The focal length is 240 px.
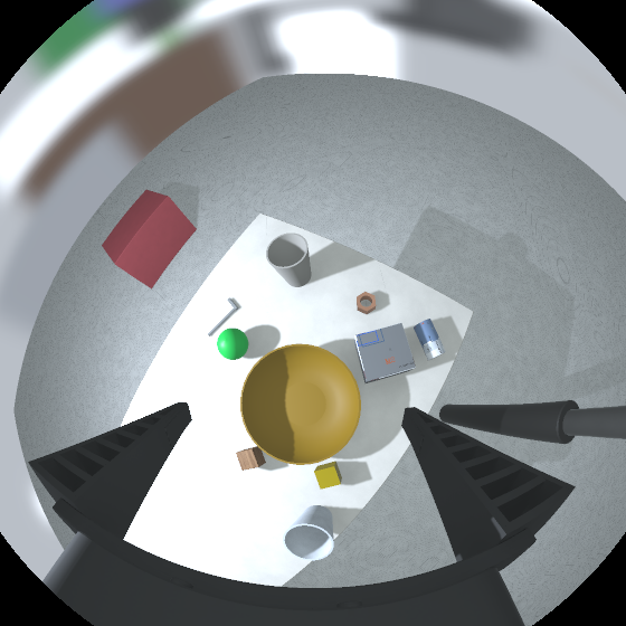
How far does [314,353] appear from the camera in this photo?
36.8 cm

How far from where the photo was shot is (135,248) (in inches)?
48.83

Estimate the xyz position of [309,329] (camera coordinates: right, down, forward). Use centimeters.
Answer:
(-0.7, 2.8, 41.6)

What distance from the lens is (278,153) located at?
71.41 inches

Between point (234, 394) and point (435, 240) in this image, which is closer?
point (234, 394)

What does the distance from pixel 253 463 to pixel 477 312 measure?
124.7 cm

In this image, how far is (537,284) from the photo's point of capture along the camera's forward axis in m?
1.023

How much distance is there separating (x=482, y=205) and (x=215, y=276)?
177.8cm

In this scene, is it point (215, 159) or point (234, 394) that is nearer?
point (234, 394)

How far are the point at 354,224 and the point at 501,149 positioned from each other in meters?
2.062

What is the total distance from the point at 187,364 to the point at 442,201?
1.695 m

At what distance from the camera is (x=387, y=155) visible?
5.192 feet

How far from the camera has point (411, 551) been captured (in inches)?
26.84

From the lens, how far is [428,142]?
1603 mm

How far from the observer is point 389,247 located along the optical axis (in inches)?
50.25

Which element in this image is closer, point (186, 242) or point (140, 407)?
point (140, 407)

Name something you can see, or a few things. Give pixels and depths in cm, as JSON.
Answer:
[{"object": "cube", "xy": [328, 475], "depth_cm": 29.6}, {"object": "ball", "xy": [233, 343], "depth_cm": 37.3}, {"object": "block", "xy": [250, 458], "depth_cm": 32.1}, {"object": "bowl", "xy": [300, 404], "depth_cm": 36.9}, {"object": "battery", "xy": [429, 339], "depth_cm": 34.1}, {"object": "box", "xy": [383, 352], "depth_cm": 33.1}]

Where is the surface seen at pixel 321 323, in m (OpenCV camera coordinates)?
(0.015, 0.019, 0.415)
